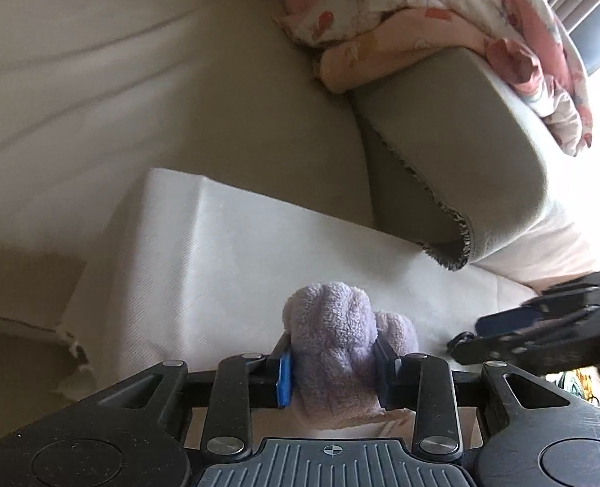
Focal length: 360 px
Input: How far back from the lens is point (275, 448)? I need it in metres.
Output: 0.061 m.
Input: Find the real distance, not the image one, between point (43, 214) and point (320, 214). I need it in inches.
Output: 8.6 in.
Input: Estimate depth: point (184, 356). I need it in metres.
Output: 0.163 m.
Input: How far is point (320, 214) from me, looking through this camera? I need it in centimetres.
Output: 25.9 cm.
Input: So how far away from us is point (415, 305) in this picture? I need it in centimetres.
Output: 27.3 cm.
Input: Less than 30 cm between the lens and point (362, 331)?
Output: Yep.
